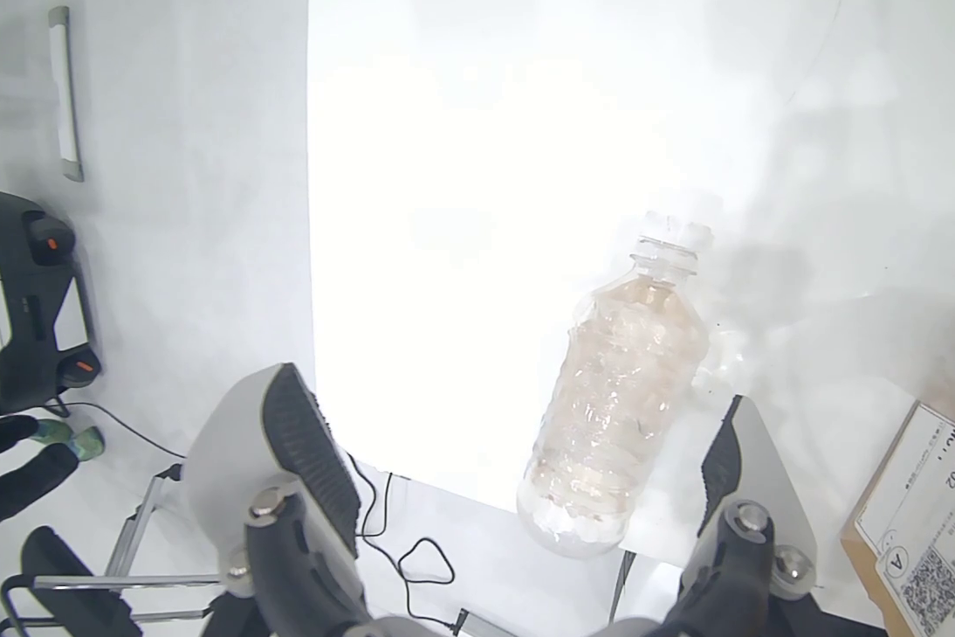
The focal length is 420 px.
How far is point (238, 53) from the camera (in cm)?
90.8
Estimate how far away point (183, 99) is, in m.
0.993
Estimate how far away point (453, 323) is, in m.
0.273
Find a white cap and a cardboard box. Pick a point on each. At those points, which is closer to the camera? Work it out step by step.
White cap: at (690, 236), depth ≈ 21.6 cm
Cardboard box: at (946, 480), depth ≈ 16.9 cm
Compare the depths: 16.9 < 21.6
Closer to the camera: cardboard box
